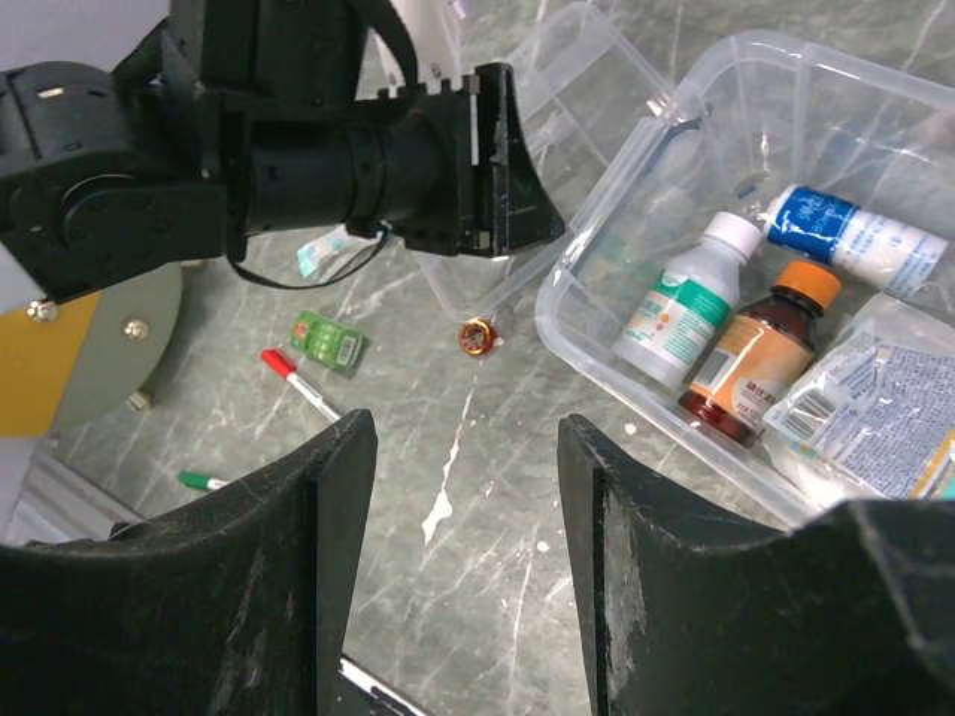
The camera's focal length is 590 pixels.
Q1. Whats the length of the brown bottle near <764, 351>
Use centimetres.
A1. roughly 9.7 cm

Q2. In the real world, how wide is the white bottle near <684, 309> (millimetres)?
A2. roughly 41 mm

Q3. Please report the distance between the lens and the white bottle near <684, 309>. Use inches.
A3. roughly 12.5 in

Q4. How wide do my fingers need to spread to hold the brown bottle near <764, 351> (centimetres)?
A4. roughly 4.2 cm

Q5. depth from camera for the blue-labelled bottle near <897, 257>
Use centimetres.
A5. roughly 28.6 cm

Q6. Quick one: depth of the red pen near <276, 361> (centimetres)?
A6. roughly 50.3 cm

